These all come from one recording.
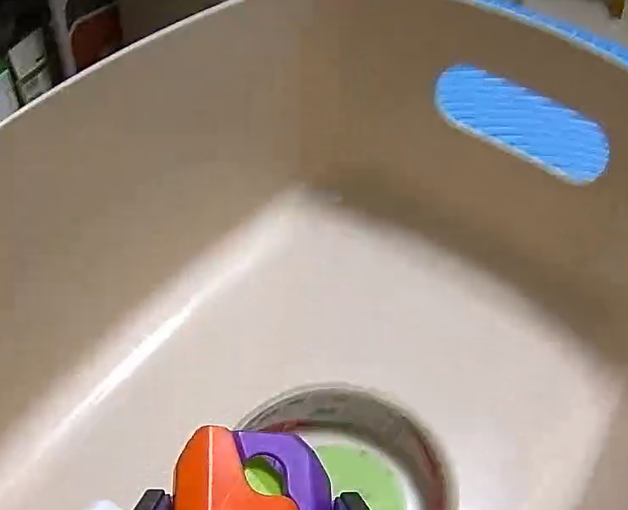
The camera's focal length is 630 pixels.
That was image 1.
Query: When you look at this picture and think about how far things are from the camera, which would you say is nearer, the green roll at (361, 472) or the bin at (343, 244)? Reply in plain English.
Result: Between the green roll at (361, 472) and the bin at (343, 244), the one that comes first in depth is the green roll.
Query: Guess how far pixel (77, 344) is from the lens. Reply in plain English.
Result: Pixel (77, 344) has a depth from the camera of 23 centimeters.
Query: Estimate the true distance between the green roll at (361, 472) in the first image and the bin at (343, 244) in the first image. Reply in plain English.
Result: Straight-line distance, the green roll at (361, 472) in the first image to the bin at (343, 244) in the first image: 13 centimeters.
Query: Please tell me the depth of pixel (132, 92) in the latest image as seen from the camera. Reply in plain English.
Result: In camera coordinates, pixel (132, 92) in the latest image has a depth of 20 centimeters.
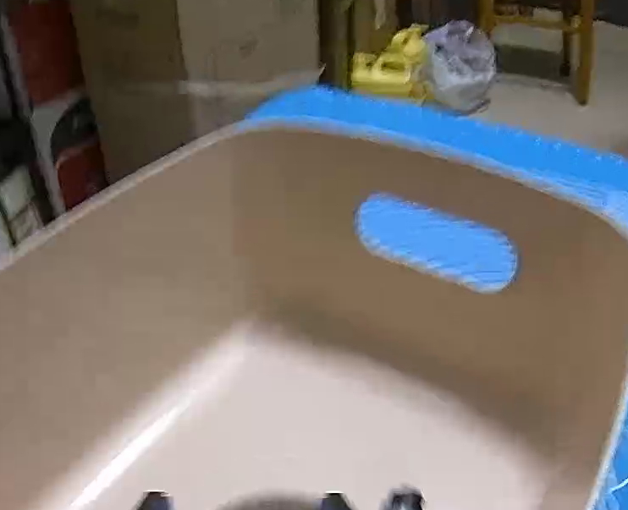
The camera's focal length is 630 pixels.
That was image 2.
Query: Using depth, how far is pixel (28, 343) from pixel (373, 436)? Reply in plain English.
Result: As the crow flies, pixel (28, 343) to pixel (373, 436) is 16 centimeters.
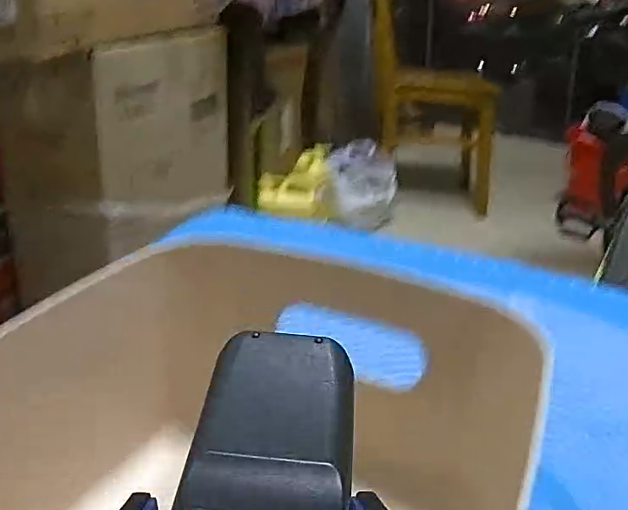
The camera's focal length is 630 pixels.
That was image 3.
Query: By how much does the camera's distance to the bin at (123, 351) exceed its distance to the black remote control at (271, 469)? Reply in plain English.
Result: The bin at (123, 351) is more remote from the camera than the black remote control at (271, 469) by 17 centimeters.
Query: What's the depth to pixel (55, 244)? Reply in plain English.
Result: In this image, the depth of pixel (55, 244) is roughly 101 centimeters.
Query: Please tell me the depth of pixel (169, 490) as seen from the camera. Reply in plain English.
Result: Looking through the camera, pixel (169, 490) is about 30 centimeters away.
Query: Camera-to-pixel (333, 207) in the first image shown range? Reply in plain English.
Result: The camera sees pixel (333, 207) in the first image shown at a depth of 31 centimeters.
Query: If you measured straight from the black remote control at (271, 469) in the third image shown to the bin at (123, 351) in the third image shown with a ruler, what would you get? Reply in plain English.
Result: The black remote control at (271, 469) in the third image shown and the bin at (123, 351) in the third image shown sit about 19 centimeters from each other.
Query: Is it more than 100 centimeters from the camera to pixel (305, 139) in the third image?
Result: Yes
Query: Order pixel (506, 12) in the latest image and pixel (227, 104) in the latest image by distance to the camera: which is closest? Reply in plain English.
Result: Looking at pixel (506, 12) in the latest image and pixel (227, 104) in the latest image, the camera sits closer to pixel (227, 104) in the latest image.
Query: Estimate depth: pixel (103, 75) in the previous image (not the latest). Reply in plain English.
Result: Pixel (103, 75) in the previous image (not the latest) sits 100 centimeters from the camera.
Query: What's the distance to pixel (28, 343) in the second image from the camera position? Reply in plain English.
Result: The z-distance from the camera to pixel (28, 343) in the second image is 22 centimeters.
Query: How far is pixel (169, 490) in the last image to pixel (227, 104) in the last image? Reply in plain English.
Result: As the crow flies, pixel (169, 490) in the last image to pixel (227, 104) in the last image is 107 centimeters.
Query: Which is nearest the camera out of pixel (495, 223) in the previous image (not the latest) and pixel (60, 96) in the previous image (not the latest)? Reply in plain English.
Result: Of pixel (495, 223) in the previous image (not the latest) and pixel (60, 96) in the previous image (not the latest), the one in front from the camera's view is pixel (495, 223) in the previous image (not the latest).
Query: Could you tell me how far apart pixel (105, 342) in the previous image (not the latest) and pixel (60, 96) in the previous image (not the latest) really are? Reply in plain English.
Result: distance from pixel (105, 342) in the previous image (not the latest) to pixel (60, 96) in the previous image (not the latest) is roughly 90 centimeters
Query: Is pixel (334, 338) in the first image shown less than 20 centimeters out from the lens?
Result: No
